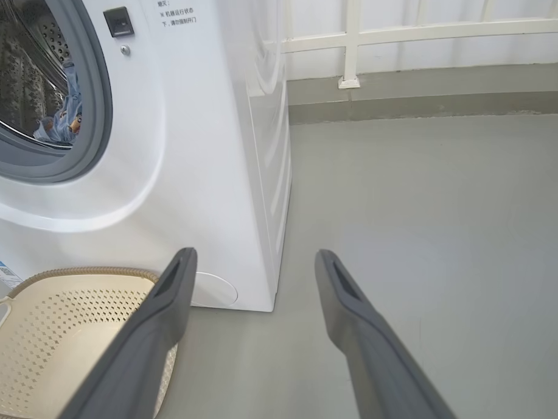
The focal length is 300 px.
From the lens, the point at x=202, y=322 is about 0.517 meters away.
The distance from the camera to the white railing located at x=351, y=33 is 0.930 meters.
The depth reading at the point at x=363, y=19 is 0.934 meters.
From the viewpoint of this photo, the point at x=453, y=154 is 0.800 meters away.
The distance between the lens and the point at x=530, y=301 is 0.496 meters.
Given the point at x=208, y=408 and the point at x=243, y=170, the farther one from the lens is the point at x=208, y=408.
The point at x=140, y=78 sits 0.268 meters from the camera.
